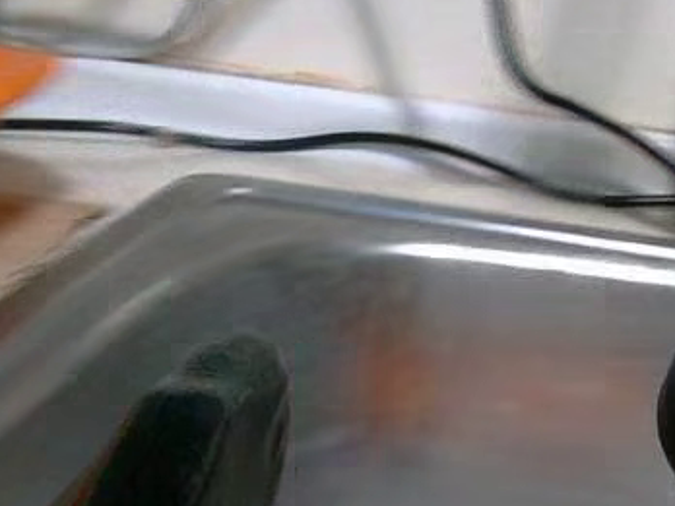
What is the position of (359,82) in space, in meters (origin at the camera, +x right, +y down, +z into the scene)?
(0.013, -0.092, 0.426)

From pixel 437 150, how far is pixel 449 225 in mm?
80

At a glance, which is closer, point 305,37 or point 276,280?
point 276,280

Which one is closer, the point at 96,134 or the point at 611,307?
the point at 611,307

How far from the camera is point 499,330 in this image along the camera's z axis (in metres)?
0.329

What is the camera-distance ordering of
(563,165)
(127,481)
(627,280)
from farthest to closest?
(563,165), (627,280), (127,481)

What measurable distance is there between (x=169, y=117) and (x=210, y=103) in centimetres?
2.3

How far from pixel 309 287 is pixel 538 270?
0.096m

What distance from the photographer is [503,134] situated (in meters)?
0.409

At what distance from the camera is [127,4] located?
43.4 cm

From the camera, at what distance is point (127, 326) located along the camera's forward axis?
250mm

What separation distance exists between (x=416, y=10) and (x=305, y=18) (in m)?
0.058

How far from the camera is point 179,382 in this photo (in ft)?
0.273

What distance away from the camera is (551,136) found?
0.403 meters

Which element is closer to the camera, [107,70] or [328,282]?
[328,282]

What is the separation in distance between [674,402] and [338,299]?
22.7 centimetres

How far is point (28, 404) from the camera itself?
0.204 metres

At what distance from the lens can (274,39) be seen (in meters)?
0.427

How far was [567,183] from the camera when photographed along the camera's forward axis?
0.396 meters

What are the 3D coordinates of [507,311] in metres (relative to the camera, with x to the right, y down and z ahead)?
(0.073, 0.025, 0.326)

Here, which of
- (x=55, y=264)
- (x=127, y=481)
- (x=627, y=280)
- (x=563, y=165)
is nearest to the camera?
(x=127, y=481)

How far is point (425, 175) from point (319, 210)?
0.277ft

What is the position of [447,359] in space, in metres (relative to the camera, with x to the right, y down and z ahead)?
(0.048, 0.046, 0.334)
